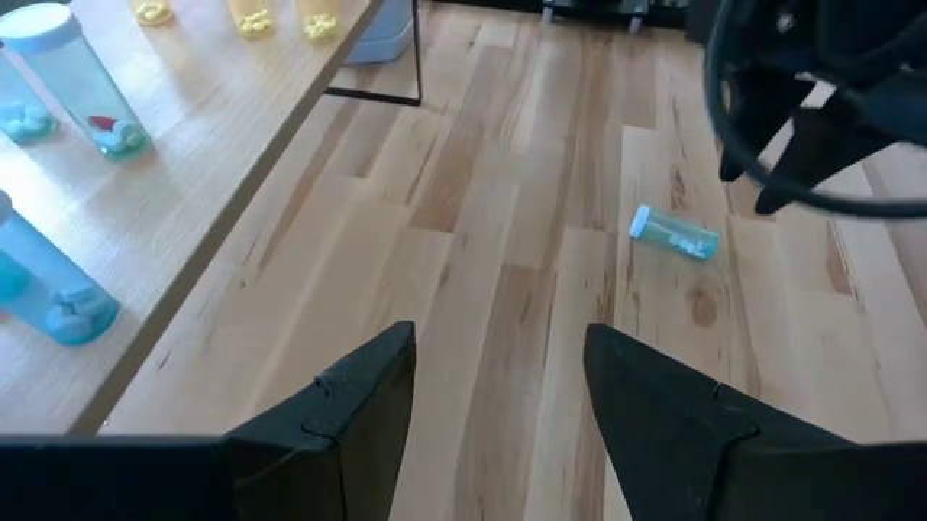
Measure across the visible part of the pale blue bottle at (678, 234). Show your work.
Actual size: about 6.6 cm
Endpoints: (633, 219), (716, 247)
Apparent size = sqrt((716 - 633)^2 + (247 - 219)^2) = 88 px
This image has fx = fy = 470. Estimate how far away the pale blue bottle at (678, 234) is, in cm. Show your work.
Distance from the camera = focal length * actual size / apparent size = 470 * 6.6 / 88 = 35.2 cm
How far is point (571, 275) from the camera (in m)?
0.36
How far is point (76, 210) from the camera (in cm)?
20.4
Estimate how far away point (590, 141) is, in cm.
45.1
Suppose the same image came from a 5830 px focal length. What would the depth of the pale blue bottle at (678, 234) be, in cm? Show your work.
Distance from the camera = focal length * actual size / apparent size = 5830 * 6.6 / 88 = 437.2 cm
